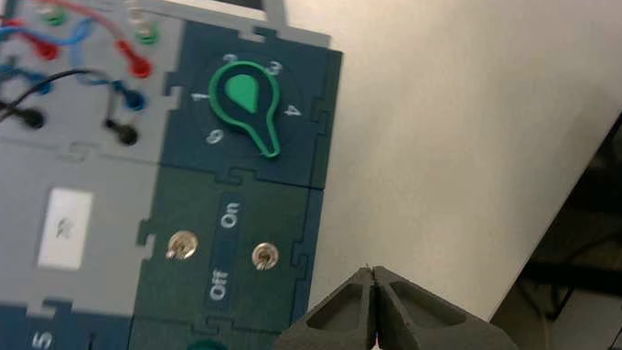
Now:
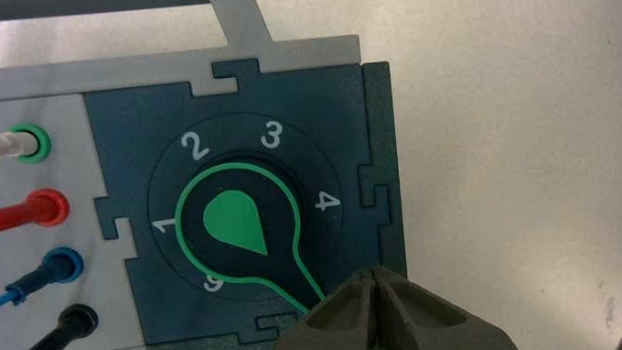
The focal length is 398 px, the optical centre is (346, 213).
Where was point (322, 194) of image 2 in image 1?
[290, 106]
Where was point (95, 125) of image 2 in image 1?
[184, 36]
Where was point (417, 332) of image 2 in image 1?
on the gripper
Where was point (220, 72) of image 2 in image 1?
[256, 31]
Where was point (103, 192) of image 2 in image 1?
[172, 70]
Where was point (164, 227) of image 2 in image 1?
[196, 98]
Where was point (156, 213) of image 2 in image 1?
[197, 89]
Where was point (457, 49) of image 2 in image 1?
[394, 92]
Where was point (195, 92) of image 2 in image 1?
[240, 37]
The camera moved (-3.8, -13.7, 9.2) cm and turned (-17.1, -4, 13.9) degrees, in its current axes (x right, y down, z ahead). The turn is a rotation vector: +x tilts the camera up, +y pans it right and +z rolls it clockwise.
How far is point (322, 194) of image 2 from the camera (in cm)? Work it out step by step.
In image 1: (290, 106)
Lens distortion: small
With the camera's turn undone = (290, 106) rotated by (17.1, 4, -13.9) degrees = (270, -17)
Disparity in y = -17 - 194 = -211 px
Pixels from centre = -17 - 213 = -230 px
Depth = (focal length · move down - pixels from centre · move ahead) / disparity = (398 · (-13.7) - (-230) · 9.2) / (-211) = (-5452.6 - (-2116)) / (-211) = -3336.6 / (-211) = 15.8 cm
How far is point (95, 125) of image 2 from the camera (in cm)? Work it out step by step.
In image 1: (184, 36)
Lens distortion: small
With the camera's turn undone = (184, 36) rotated by (17.1, 4, -13.9) degrees = (130, -70)
Disparity in y = -70 - 125 = -195 px
Pixels from centre = -70 - 213 = -283 px
Depth = (focal length · move down - pixels from centre · move ahead) / disparity = (398 · (-13.7) - (-283) · 9.2) / (-195) = (-5452.6 - (-2603.6)) / (-195) = -2849 / (-195) = 14.6 cm
